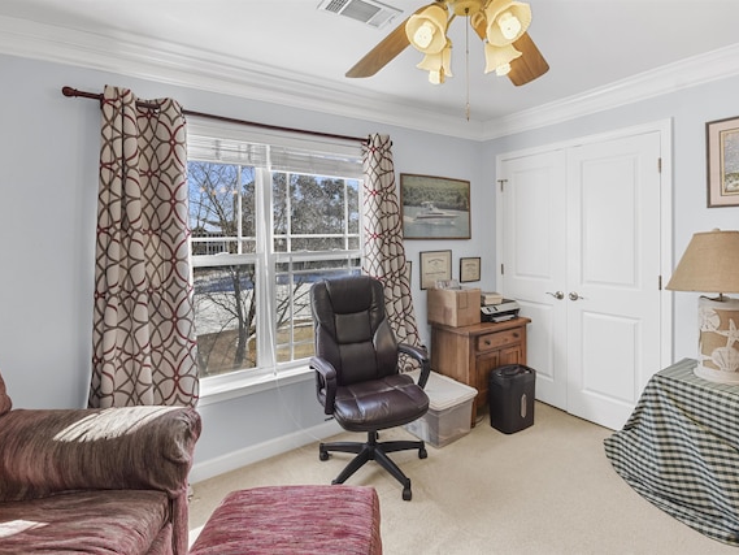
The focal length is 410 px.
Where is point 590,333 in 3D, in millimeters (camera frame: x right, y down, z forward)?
(1702, 430, 3060)

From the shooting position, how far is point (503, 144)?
3598 mm

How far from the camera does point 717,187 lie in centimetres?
233

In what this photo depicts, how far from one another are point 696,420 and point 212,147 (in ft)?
10.1

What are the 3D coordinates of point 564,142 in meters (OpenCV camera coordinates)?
(1.53, -1.06, 3.13)

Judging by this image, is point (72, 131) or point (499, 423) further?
point (499, 423)

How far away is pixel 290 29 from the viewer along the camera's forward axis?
6.75 ft

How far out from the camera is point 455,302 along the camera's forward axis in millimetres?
3101

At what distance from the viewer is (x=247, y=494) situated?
59.7 inches

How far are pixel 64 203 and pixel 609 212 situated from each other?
3.37m

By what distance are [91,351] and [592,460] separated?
2.99 metres

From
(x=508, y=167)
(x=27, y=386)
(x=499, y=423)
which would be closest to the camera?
(x=27, y=386)

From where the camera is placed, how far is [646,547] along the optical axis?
178 centimetres

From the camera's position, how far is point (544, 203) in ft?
10.9

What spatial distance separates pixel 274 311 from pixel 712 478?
2567mm

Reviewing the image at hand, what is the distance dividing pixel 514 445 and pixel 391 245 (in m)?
1.65

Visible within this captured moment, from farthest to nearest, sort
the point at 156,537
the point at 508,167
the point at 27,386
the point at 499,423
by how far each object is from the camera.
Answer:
1. the point at 508,167
2. the point at 499,423
3. the point at 27,386
4. the point at 156,537

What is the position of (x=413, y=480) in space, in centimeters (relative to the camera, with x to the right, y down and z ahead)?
(26, 120, 239)

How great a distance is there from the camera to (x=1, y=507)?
4.78ft

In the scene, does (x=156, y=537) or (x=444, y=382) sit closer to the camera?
(x=156, y=537)

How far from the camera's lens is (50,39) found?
2013 mm

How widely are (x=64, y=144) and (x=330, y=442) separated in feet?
7.60

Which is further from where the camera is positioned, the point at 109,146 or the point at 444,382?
the point at 444,382
